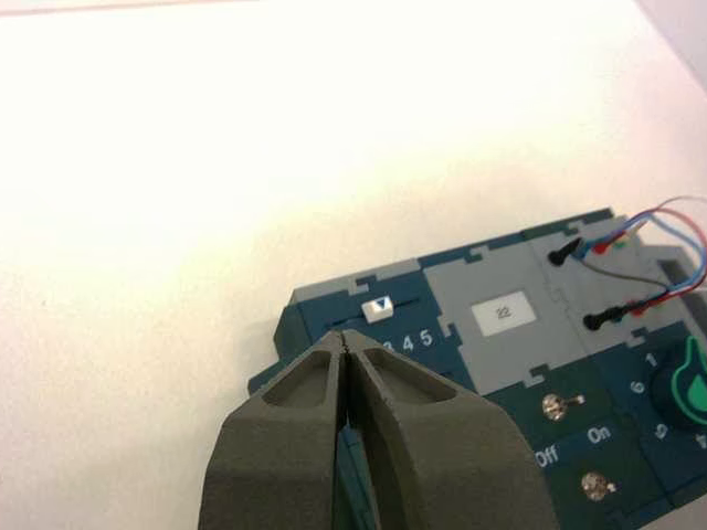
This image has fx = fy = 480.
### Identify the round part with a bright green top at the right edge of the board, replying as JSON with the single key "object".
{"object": "rotary knob"}

### which one closer to camera, point (365, 250) or point (457, 423)?
Point (457, 423).

### Assess if point (560, 234) is at a larger distance from the camera than point (123, 481). (Y/N)
Y.

### What's the z-distance of the knob at (697, 389) from the camera?
35.2 cm.

### So how far away from us is point (687, 456) in this picture?
35.0 cm.

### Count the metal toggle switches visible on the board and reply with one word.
Two

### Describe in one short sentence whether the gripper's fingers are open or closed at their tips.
The gripper's fingers are closed at their tips.

